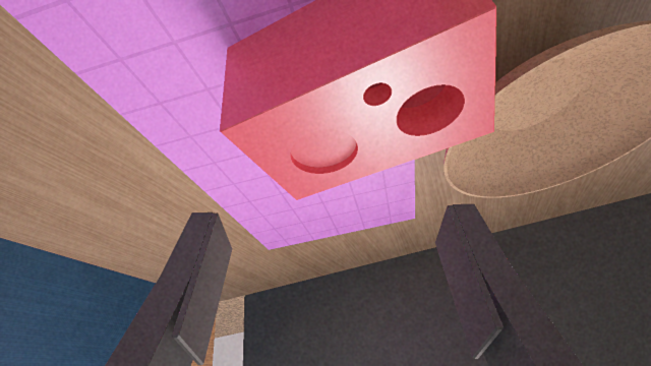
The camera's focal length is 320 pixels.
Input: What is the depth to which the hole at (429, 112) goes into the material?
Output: 2.3 cm
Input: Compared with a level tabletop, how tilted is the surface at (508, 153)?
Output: 34°
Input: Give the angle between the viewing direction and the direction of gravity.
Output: 56°
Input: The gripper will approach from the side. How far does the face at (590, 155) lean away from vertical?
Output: 39°
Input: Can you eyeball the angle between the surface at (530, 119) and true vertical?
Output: 90°
